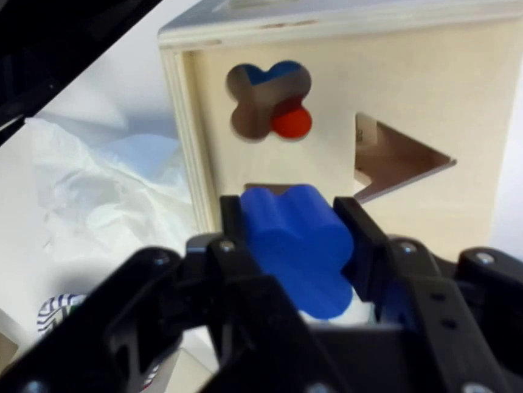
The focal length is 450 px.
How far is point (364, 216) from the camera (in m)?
0.148
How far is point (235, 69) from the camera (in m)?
0.209
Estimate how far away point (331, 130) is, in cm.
20.5
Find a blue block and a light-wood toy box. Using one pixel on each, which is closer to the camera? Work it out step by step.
Blue block: pixel (300, 239), depth: about 14.3 cm
Light-wood toy box: pixel (400, 28), depth: about 17.3 cm
Comparison: 14.3 < 17.3
Closer: blue block
